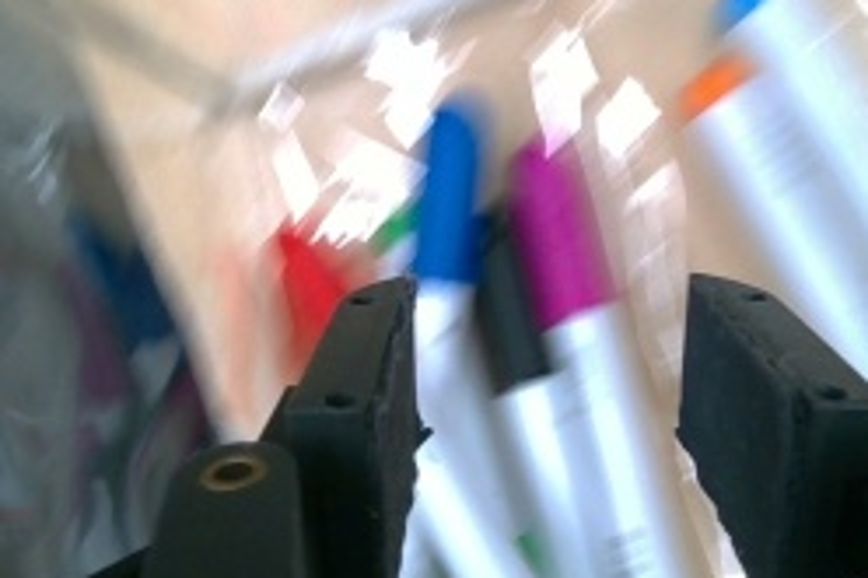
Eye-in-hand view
Let me know the length of the magenta-capped marker located at (554, 229). Give it in millimeters.
Answer:
45 mm end to end.
For my lab report, what is the width of the magenta-capped marker located at (554, 229)? Give it in millimeters.
Answer:
Something like 20 mm.
What's the z-distance of the magenta-capped marker located at (554, 229) from the camera? Give it in millimeters.
Answer:
I'd estimate 189 mm.
